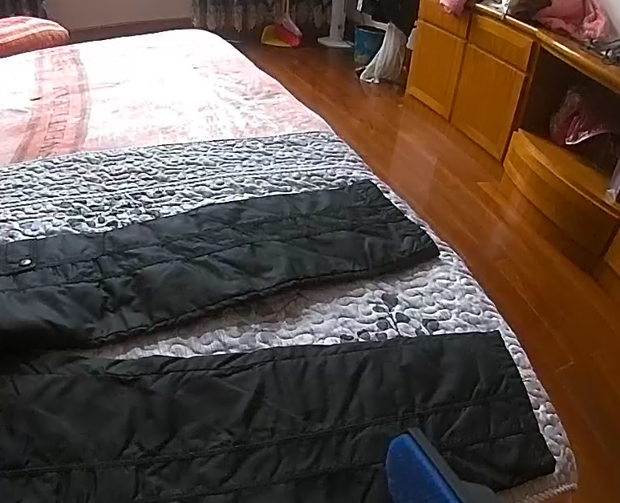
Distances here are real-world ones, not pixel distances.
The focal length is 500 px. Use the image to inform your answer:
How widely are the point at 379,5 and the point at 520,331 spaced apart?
1.98 m

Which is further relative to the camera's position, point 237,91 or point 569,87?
point 569,87

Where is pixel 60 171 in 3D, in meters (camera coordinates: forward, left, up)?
(0.801, 0.442, 0.154)

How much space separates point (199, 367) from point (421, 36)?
233.5 centimetres

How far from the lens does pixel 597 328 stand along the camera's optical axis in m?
1.45

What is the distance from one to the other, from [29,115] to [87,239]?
603 mm

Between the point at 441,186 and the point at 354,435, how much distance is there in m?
1.66

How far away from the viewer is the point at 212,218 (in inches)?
27.49

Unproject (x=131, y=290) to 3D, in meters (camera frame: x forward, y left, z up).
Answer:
(0.559, 0.212, -0.045)

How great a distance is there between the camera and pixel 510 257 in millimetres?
1673

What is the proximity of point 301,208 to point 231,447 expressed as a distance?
40.5 cm

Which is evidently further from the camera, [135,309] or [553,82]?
[553,82]

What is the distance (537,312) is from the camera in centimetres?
146.5

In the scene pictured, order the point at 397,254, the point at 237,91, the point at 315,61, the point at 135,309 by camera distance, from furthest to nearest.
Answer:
1. the point at 315,61
2. the point at 237,91
3. the point at 397,254
4. the point at 135,309

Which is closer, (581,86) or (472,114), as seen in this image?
(581,86)

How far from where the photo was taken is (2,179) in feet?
2.51

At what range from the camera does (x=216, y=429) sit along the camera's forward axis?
0.45 metres

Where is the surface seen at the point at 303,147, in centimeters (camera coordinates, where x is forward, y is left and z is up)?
(97.0, 0.8, 20.6)

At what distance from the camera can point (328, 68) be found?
10.012 feet

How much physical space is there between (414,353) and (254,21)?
10.898ft

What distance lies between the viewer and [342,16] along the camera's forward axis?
11.304ft

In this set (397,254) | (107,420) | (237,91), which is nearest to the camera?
(107,420)

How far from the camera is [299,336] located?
0.57 metres
